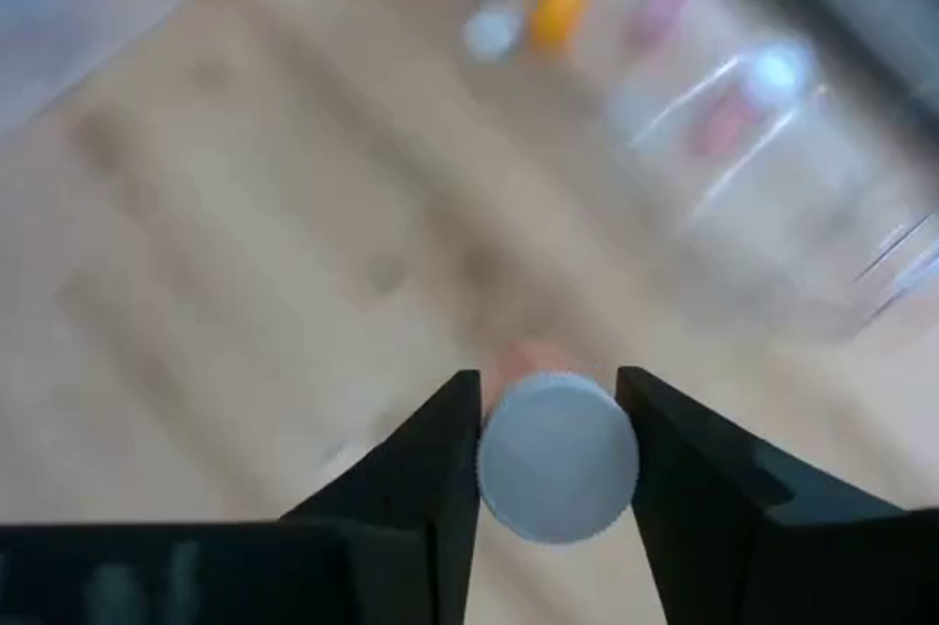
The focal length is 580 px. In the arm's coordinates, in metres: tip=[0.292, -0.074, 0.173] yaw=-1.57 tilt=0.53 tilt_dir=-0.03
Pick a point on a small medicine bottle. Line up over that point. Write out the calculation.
Small medicine bottle: pixel (556, 456)
Spot straight below the gripper: (563, 403)
Offset right in the picture ≈ -0.003 m
Offset up in the picture ≈ -0.008 m
Picture right, in the arm's axes = (cos(yaw), sin(yaw)) = (cos(-1.57), sin(-1.57)) = (0.001, -1.000)
Picture up, in the arm's axes = (-sin(yaw), cos(yaw)) = (1.000, 0.001)
Move = offset right × picture right + offset up × picture up = -0.003 × (0.001, -1.000) + (-0.008) × (1.000, 0.001) = (-0.008, 0.003) m
Target = tip + move = (0.292, -0.074) + (-0.008, 0.003) = (0.284, -0.071) m
Length of the move = √((-0.008)² + 0.003²) = 0.009 m
Lined up before the move (within 0.02 m)? 0.009 < 0.02, so yes
